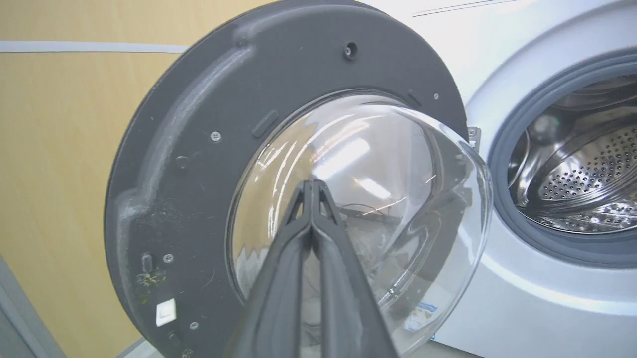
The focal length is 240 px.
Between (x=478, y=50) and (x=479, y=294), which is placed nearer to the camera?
(x=478, y=50)

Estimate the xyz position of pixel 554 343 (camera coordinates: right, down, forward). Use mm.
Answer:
(472, 337, 439)

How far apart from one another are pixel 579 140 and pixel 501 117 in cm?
44.9

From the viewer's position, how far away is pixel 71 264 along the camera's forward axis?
47.1 cm

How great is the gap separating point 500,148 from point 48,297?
88.0 centimetres

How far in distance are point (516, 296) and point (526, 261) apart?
0.074 metres

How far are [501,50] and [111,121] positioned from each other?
28.29 inches

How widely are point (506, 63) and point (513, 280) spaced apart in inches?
15.34

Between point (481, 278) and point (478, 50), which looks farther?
point (481, 278)

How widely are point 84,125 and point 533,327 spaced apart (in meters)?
0.971

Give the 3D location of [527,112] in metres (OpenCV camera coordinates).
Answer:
(0.327, -0.093, 0.359)

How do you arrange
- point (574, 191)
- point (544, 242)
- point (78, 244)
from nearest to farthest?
point (544, 242) < point (78, 244) < point (574, 191)

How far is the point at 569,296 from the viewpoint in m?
0.404

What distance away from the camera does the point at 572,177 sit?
0.625m

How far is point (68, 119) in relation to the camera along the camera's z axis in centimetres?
43.7

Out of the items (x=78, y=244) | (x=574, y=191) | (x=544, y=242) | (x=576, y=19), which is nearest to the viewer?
(x=576, y=19)

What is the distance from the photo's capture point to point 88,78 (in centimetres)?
44.8

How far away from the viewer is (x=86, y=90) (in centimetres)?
45.0

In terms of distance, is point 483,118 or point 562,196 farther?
point 562,196

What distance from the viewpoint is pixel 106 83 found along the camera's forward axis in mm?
473

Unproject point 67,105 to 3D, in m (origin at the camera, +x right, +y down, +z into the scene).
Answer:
(-0.461, -0.126, 0.431)

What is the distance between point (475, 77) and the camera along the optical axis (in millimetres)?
366

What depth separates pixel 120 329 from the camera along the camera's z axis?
564 mm
